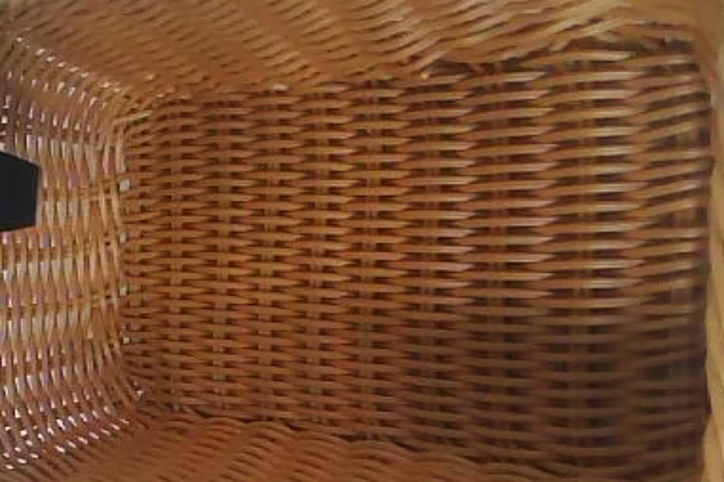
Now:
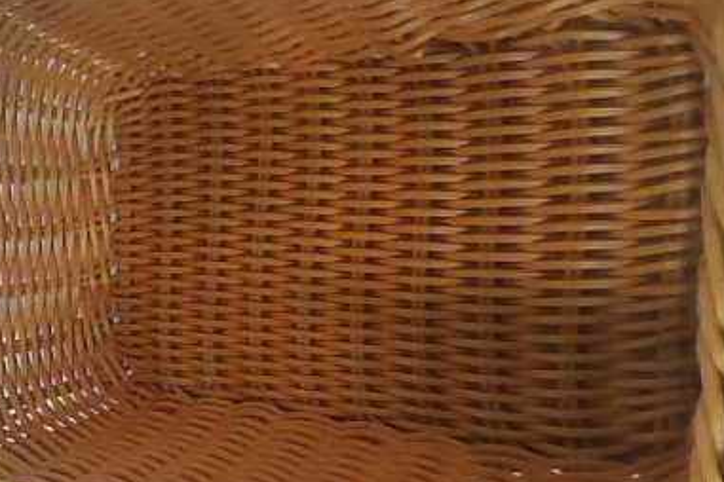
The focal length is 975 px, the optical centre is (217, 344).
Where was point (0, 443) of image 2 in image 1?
[12, 464]
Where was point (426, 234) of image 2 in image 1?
[434, 253]
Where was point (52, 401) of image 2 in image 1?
[63, 421]
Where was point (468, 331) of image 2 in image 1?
[478, 350]
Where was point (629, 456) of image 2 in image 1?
[641, 475]
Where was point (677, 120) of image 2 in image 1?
[683, 139]
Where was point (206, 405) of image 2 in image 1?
[216, 424]
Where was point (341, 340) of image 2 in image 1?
[351, 360]
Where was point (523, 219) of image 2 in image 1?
[531, 238]
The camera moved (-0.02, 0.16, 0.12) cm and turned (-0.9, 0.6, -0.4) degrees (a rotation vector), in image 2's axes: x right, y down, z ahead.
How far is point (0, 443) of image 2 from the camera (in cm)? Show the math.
In image 1: (12, 464)
Lens distortion: small
With the camera's turn undone = (12, 464) rotated by (0.9, -0.6, 0.4) degrees = (1, 447)
Shift in y = 447 − 443 = 4 px, too small to triangulate
Depth by eye ≈ 35.9 cm
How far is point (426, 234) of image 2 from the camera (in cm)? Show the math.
In image 1: (434, 253)
Lens distortion: small
With the camera's turn undone = (434, 253) rotated by (0.9, -0.6, 0.4) degrees = (424, 239)
Shift in y = 239 − 234 = 5 px, too small to triangulate
Depth by eye ≈ 30.9 cm
